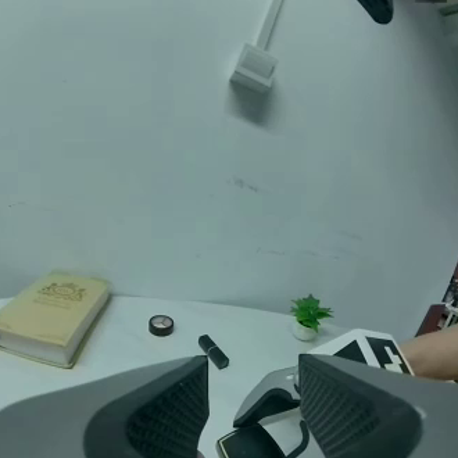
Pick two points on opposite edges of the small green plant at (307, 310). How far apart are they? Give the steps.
Physical size ~ 8.3 cm
Edges: (293, 300), (321, 320)
Size in the image = sqrt((321 - 293)**2 + (320 - 300)**2) = 34 px
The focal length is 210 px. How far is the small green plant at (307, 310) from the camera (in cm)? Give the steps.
Depth = focal length * physical size / size in the image = 210 * 8.3 / 34 = 51.3 cm
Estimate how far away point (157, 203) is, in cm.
41.8
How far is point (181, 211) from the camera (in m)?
0.445
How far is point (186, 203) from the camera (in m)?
0.444
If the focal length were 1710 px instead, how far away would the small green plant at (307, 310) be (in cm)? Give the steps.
Depth = focal length * physical size / size in the image = 1710 * 8.3 / 34 = 417.4 cm
